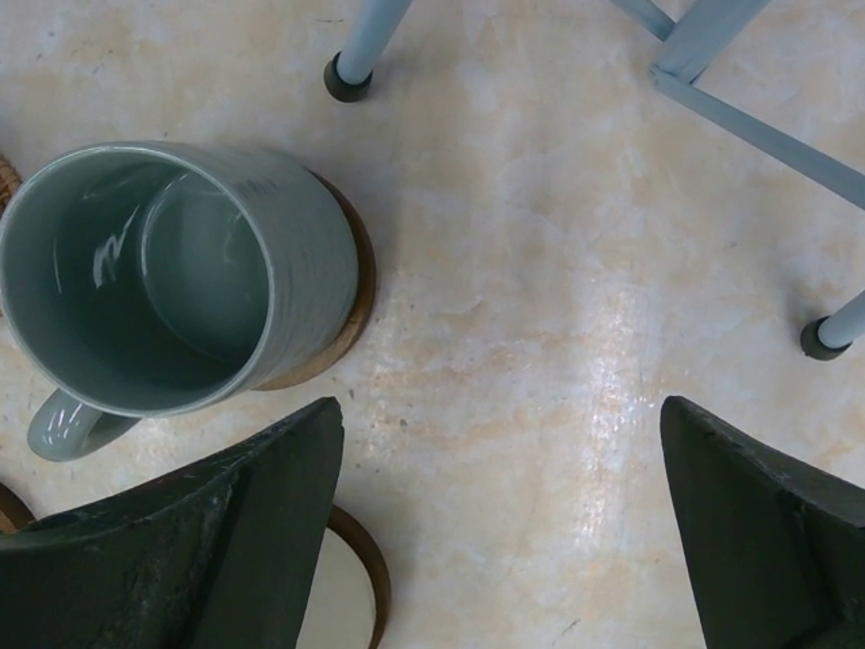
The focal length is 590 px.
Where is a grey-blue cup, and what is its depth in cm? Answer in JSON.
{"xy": [166, 277], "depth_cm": 26.3}
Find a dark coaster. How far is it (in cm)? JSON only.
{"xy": [365, 281], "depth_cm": 27.4}
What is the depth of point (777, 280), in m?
0.282
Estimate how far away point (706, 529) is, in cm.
11.6
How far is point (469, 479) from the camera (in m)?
0.294
